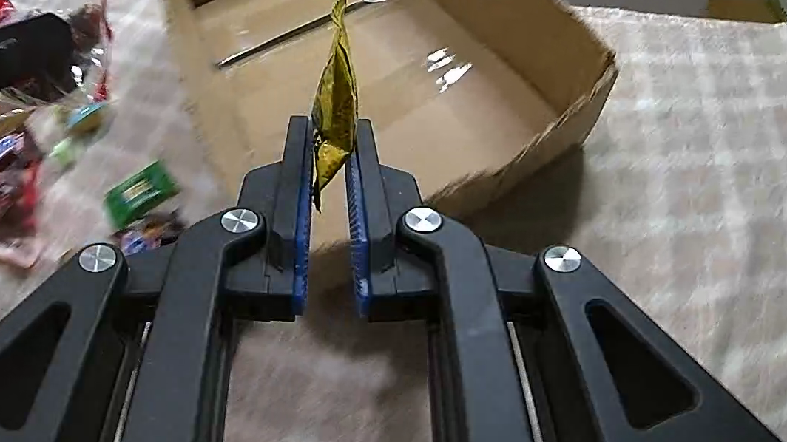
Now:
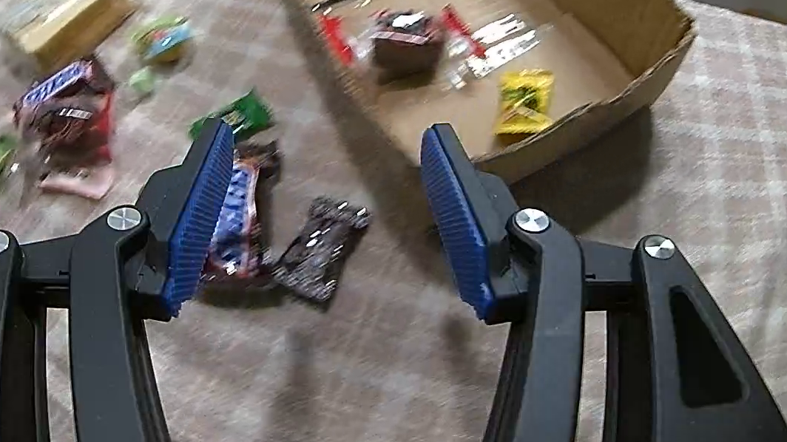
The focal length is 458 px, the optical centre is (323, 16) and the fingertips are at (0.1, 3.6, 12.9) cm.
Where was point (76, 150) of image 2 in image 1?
[8, 222]
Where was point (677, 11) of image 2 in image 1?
[596, 42]
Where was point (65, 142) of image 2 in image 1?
out of view
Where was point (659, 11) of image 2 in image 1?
[578, 42]
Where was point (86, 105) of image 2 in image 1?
[14, 179]
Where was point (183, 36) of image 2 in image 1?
[101, 103]
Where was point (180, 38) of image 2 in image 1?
[97, 106]
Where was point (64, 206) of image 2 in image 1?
[2, 274]
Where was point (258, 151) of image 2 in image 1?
[161, 221]
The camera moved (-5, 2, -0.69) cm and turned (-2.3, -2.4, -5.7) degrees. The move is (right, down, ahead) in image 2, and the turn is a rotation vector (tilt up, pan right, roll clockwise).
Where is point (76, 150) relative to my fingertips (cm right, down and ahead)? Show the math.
Match in image 1: (8, 222)
Lens distortion: too large to triangulate
Estimated depth ≈ 21.4 cm
Right of the camera ≈ -13.4 cm
Down from the camera ≈ 7.3 cm
From the fingertips = (right, down, depth) − fingertips = (-13.4, 7.3, 21.4) − (0.1, 3.6, 12.9) = (-13.5, 3.7, 8.5) cm
Between the fingers? no
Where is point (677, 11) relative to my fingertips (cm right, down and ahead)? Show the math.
Match in image 1: (596, 42)
Lens distortion: too large to triangulate
Estimated depth ≈ 17.7 cm
Right of the camera ≈ 17.6 cm
Down from the camera ≈ -0.3 cm
From the fingertips = (right, down, depth) − fingertips = (17.6, -0.3, 17.7) − (0.1, 3.6, 12.9) = (17.5, -3.9, 4.8) cm
Between the fingers? no
